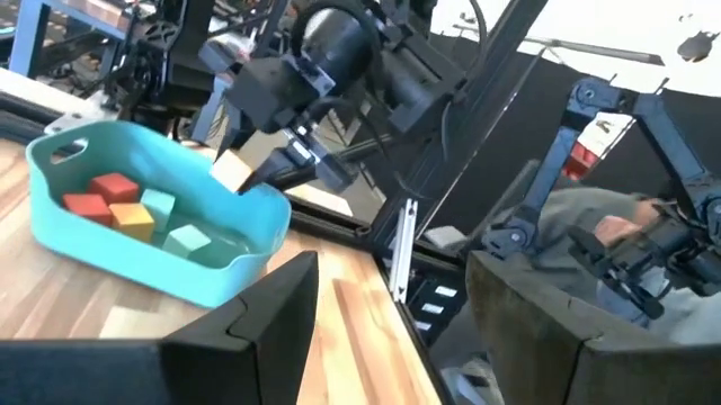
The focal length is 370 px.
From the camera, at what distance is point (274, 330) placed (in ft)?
0.217

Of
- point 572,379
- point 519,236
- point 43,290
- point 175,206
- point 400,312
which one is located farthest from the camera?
point 519,236

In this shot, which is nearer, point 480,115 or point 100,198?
point 100,198

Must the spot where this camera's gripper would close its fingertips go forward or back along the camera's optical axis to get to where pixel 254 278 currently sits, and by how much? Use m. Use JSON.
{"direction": "forward", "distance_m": 0.219}

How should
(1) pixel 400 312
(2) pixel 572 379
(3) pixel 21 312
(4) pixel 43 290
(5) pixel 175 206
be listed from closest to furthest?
(2) pixel 572 379 < (3) pixel 21 312 < (4) pixel 43 290 < (5) pixel 175 206 < (1) pixel 400 312

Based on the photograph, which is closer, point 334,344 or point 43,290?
point 43,290

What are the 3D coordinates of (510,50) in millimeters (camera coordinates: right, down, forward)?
(193, -203, 472)

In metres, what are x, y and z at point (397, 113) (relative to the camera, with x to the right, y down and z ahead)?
(0.028, -0.076, 0.298)

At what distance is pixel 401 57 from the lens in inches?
11.70

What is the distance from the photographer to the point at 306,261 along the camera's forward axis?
9.5 centimetres

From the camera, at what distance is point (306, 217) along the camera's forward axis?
553 mm

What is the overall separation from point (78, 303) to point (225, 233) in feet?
0.560

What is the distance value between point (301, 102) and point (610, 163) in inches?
83.78

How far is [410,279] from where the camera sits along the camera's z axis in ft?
2.099

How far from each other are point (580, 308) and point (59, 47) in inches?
73.45

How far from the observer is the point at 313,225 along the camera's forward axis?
548 millimetres

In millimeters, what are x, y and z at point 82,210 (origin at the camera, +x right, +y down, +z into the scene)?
(-240, 5, 310)

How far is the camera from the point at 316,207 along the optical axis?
0.592m

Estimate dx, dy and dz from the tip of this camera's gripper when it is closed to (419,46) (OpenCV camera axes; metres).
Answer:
(0.036, -0.150, 0.189)

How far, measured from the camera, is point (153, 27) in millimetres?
398

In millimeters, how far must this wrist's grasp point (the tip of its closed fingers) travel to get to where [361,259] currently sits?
464

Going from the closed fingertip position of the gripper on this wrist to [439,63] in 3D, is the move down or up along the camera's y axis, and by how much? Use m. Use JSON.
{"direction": "up", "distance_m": 0.135}

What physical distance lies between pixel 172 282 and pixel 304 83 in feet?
0.660

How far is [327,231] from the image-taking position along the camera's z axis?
21.97 inches

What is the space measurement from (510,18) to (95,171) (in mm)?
508

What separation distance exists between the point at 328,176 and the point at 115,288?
0.656 ft

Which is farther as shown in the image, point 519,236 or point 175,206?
point 519,236
